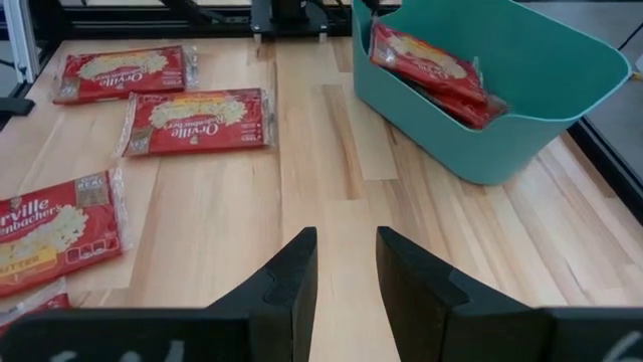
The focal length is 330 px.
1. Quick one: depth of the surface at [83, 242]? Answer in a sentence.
Seen from the camera, the surface at [83, 242] lies at a depth of 29.6 cm.
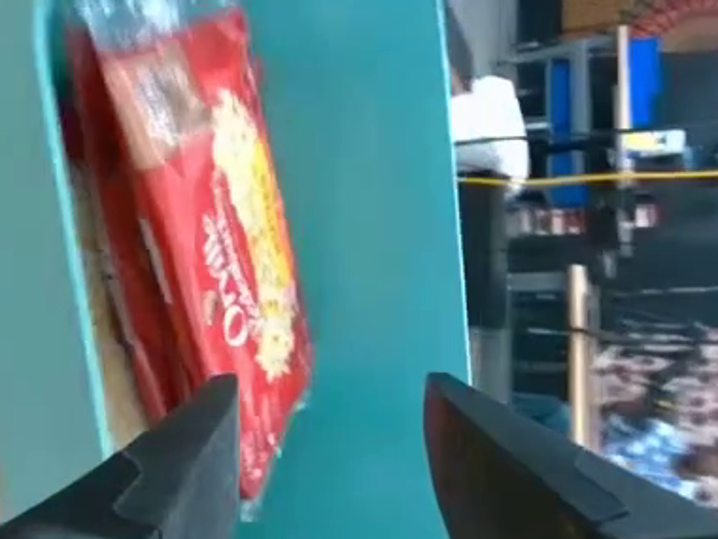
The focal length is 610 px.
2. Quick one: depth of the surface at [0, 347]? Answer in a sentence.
Seen from the camera, the surface at [0, 347] lies at a depth of 16.5 cm.
